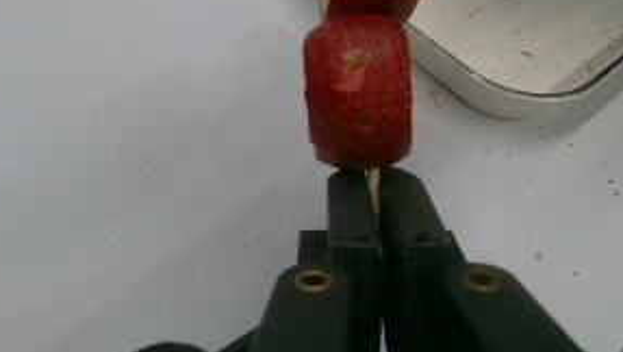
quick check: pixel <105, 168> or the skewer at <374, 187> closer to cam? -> the skewer at <374, 187>
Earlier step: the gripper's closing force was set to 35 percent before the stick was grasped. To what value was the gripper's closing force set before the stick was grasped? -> The gripper's closing force was set to 35 percent.
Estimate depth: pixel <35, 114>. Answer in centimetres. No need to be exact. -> 16 cm
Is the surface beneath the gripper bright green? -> No, the surface beneath the gripper is a pale whitish grey rather than bright green.
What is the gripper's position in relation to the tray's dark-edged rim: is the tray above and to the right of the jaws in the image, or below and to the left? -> The tray is above and to the right of the gripper's jaws in the image.
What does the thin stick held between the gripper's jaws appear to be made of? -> The thin stick appears to be made of wood or bamboo.
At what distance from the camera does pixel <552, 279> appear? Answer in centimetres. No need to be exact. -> 13 cm
